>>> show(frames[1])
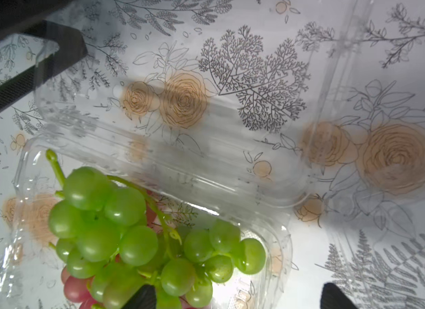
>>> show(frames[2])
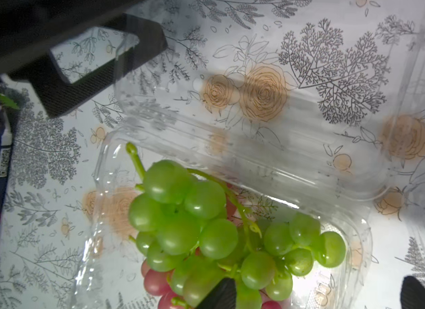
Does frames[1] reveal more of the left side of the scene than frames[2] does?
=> no
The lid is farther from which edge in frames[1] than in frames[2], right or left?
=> right
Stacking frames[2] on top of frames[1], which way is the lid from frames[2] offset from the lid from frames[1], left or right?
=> right
